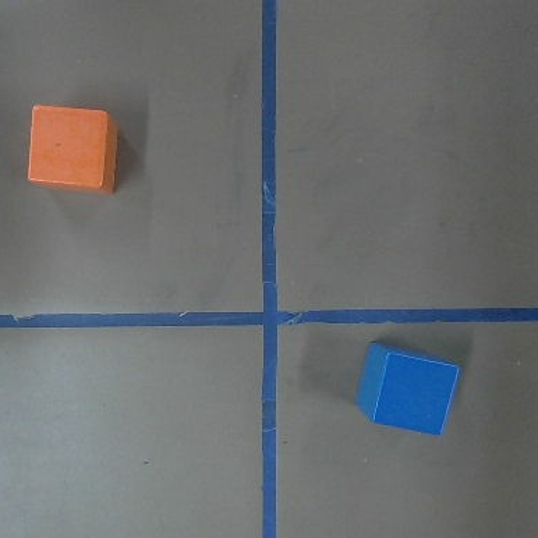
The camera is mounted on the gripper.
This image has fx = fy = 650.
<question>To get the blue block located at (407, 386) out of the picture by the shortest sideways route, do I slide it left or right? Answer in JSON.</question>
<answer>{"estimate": "right"}</answer>
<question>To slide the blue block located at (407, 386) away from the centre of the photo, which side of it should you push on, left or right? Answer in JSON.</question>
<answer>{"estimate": "left"}</answer>
